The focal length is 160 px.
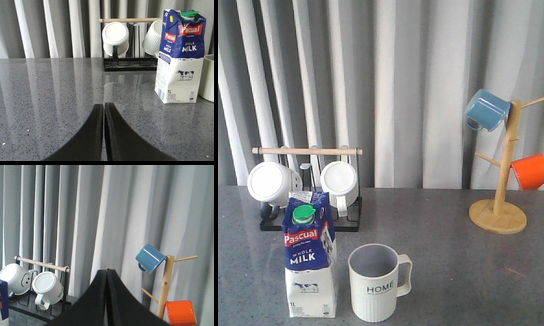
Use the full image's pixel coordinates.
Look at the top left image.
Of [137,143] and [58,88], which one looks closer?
[137,143]

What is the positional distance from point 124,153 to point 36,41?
0.793m

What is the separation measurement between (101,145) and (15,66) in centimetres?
68.6

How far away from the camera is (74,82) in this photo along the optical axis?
0.498m

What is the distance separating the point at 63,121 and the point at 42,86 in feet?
0.637

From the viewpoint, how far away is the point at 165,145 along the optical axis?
258 millimetres

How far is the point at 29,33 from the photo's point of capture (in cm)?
73.1

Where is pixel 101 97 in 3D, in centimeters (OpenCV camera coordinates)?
(-1.4, 6.0, 40.6)

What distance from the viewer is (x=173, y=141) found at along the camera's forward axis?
26.7 centimetres

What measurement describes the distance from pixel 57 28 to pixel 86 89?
0.409 metres

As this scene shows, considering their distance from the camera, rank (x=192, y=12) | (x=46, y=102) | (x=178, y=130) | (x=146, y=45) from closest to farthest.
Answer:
1. (x=178, y=130)
2. (x=192, y=12)
3. (x=46, y=102)
4. (x=146, y=45)

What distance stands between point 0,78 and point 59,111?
1.023ft

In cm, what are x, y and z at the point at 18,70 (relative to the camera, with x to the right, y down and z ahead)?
(-32.6, -0.8, 60.7)

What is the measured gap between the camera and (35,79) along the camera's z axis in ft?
1.709

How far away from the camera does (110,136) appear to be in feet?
0.255

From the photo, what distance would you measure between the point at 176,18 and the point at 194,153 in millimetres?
241

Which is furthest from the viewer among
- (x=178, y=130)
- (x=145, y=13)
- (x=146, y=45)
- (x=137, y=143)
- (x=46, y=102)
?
(x=145, y=13)

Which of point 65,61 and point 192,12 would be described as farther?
point 65,61

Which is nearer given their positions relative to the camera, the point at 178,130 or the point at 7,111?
the point at 178,130

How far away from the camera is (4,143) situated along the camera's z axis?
0.884 feet

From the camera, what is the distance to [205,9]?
0.710m

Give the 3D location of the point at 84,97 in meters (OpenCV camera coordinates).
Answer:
(-0.058, 0.060, 0.410)

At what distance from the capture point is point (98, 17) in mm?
721
